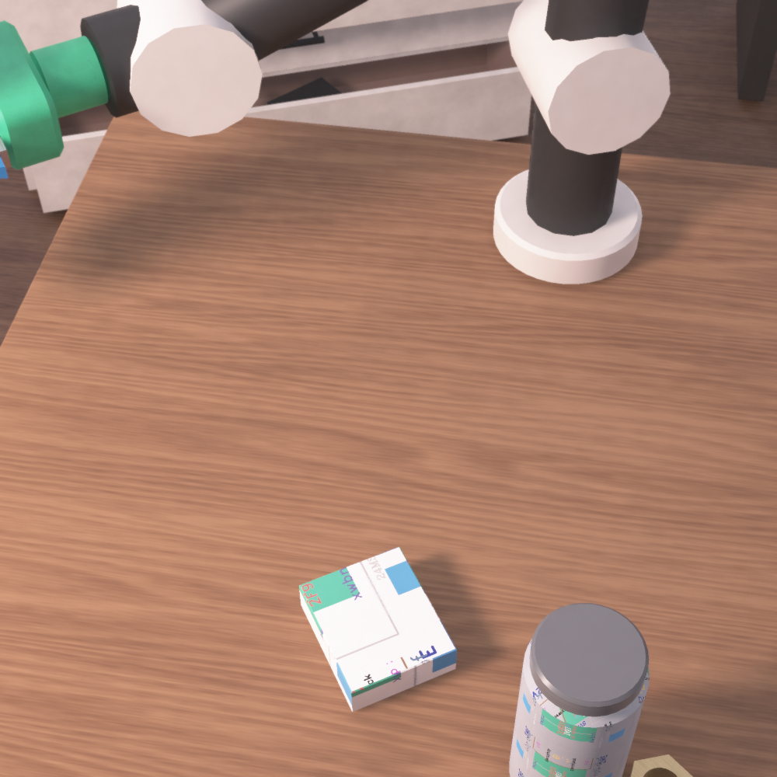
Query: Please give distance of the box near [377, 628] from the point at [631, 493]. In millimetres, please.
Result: 229 mm
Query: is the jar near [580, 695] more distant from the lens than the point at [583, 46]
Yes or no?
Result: no
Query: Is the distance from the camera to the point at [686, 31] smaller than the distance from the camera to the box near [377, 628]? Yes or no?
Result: no
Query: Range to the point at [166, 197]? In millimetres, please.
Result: 1187 mm
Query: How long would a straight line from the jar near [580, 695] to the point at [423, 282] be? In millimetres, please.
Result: 498 mm
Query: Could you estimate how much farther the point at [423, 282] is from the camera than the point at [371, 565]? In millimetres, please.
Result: 220 mm
